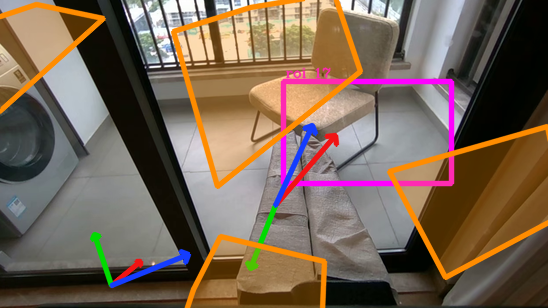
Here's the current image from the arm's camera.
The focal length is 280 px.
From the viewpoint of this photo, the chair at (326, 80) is 1.7 m away.
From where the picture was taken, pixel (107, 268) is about 1.3 m away.
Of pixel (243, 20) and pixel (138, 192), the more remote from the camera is pixel (243, 20).
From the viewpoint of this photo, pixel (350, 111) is 1.4 m away.
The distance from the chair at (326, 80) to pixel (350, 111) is 0.4 m.
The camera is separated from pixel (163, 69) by 2.2 m.
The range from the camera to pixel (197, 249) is 1.1 m.
